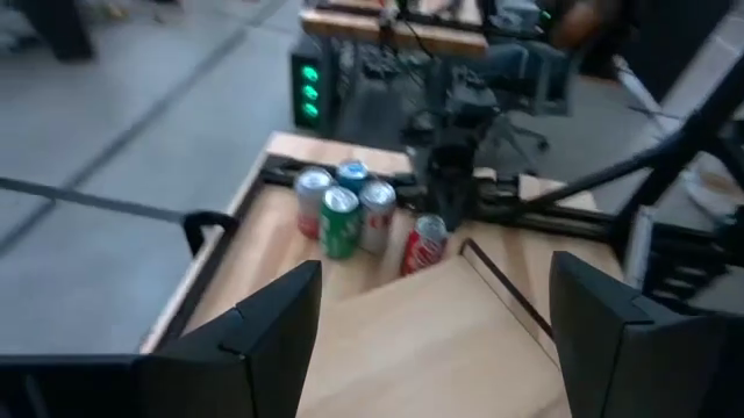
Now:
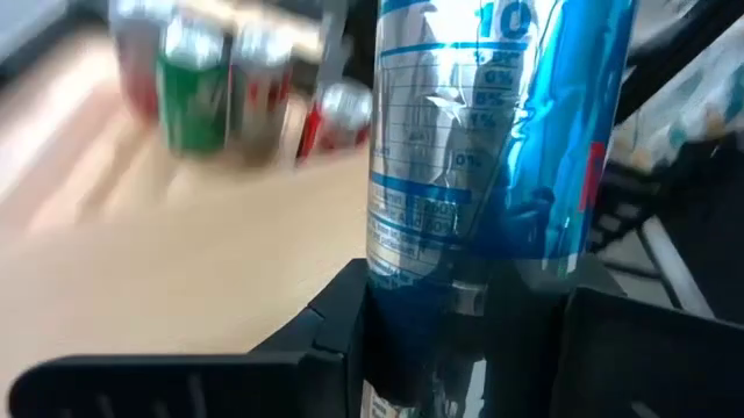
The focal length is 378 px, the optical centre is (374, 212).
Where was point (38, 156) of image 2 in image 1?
[259, 269]
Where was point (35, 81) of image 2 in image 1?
[250, 223]
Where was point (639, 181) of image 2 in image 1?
[697, 244]
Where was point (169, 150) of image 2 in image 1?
[326, 257]
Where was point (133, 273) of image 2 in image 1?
[343, 336]
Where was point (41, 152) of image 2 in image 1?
[260, 267]
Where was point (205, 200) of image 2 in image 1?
[367, 297]
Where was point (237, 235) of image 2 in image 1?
[385, 315]
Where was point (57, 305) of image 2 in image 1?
[318, 351]
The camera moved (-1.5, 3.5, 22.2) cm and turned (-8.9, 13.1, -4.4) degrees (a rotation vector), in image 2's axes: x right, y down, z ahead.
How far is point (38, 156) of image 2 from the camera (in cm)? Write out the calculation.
Match in image 1: (259, 269)
Lens distortion: small
With the camera's turn undone = (259, 269) rotated by (8.9, -13.1, 4.4) degrees = (155, 199)
Shift in x = 155 - 38 = 117 px
Pixels from centre = 155 - 374 = -219 px
Depth = (focal length * move right - pixels from centre * move ahead) / shift = (378 * (-1.5) - (-219) * 22.2) / 117 = (-567 - (-4861.8)) / 117 = 4294.8 / 117 = 36.7 cm
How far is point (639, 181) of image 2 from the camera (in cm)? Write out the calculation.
Match in image 1: (697, 244)
Lens distortion: small
With the camera's turn undone = (697, 244) rotated by (8.9, -13.1, 4.4) degrees = (568, 203)
Shift in x = 568 - 639 = -71 px
Pixels from centre = 568 - 374 = 194 px
Depth = (focal length * move right - pixels from centre * move ahead) / shift = (378 * (-1.5) - 194 * 22.2) / (-71) = (-567 - 4306.8) / (-71) = -4873.8 / (-71) = 68.6 cm
